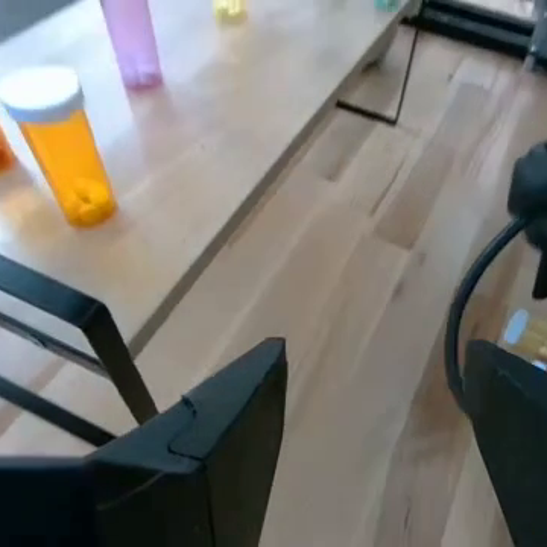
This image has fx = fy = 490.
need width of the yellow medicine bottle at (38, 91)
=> 2.3 centimeters
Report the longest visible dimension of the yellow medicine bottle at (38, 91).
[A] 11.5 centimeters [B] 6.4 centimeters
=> [B] 6.4 centimeters
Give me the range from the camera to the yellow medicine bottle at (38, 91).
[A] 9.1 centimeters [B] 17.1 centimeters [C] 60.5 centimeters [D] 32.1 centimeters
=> [B] 17.1 centimeters
